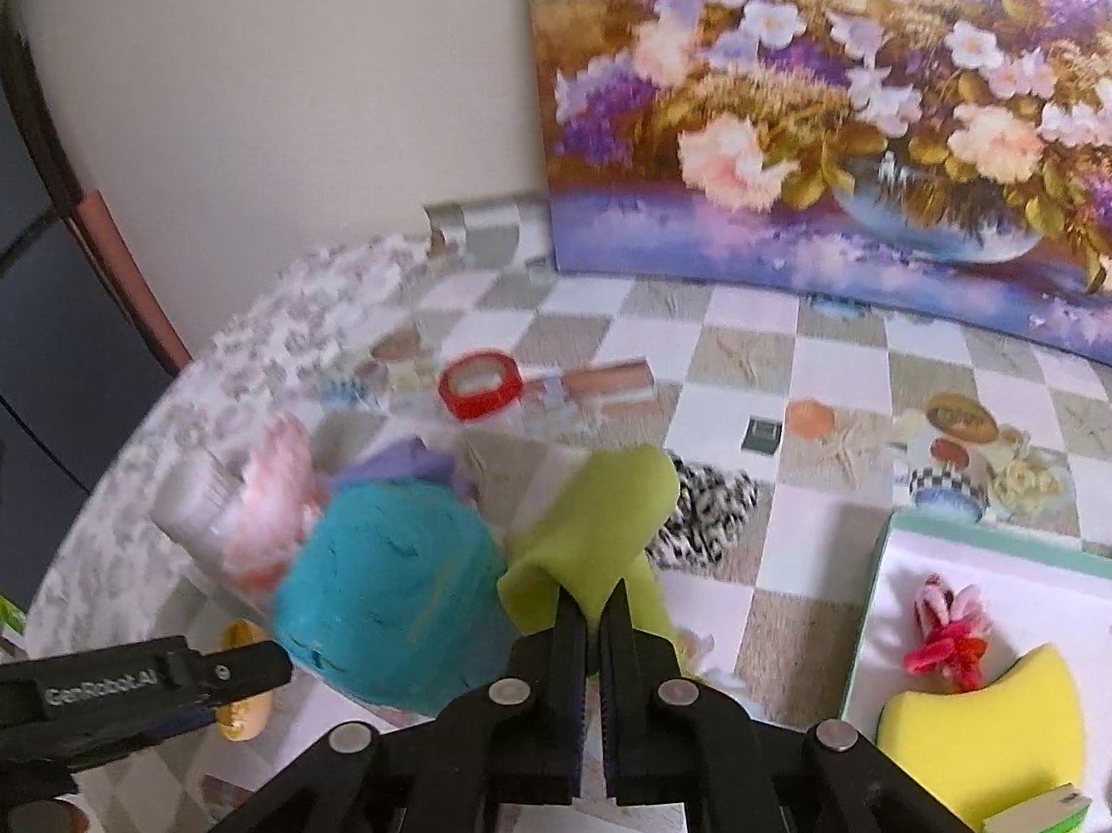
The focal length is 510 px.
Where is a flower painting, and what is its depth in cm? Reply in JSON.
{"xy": [906, 90], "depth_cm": 22.7}
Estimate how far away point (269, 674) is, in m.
0.15
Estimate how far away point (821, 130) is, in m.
0.27
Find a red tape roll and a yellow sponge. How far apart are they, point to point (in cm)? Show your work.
Red tape roll: at (481, 382), depth ≈ 34.0 cm
Yellow sponge: at (966, 731), depth ≈ 13.2 cm
Offset across the image ≈ 26.4 cm
Depth offset = 34.0 − 13.2 = 20.8 cm
Total distance = √(offset across the image² + depth offset²) = √(26.4² + 20.8²) = 33.6 cm
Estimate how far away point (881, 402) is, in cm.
27.5
